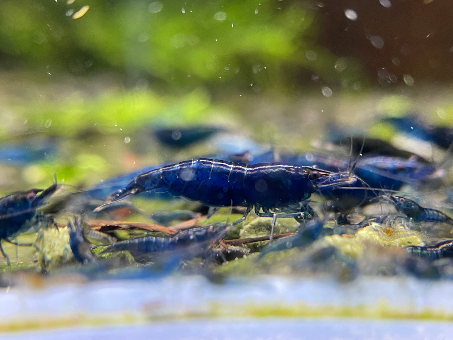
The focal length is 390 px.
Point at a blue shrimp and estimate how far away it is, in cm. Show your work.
Position in the image: (239, 185)
Opposite edges: (98, 207), (359, 180)
Span in the image = √((359 − 98)² + (207 − 180)²) = 262 px
Actual span ≈ 2.5 cm
Distance = focal length × actual span ÷ span in the image = 390 × 2.5 ÷ 262 = 3.7 cm
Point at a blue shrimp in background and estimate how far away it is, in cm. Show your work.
Position in the image: (171, 244)
Opposite edges: (99, 254), (227, 231)
Span in the image = √((227 − 99)² + (254 − 231)²) = 130 px
Actual span ≈ 1.0 cm
Distance = focal length × actual span ÷ span in the image = 390 × 1.0 ÷ 130 = 3.0 cm
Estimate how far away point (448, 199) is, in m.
0.039
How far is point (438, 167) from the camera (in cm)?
4.3
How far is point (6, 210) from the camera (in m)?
0.033
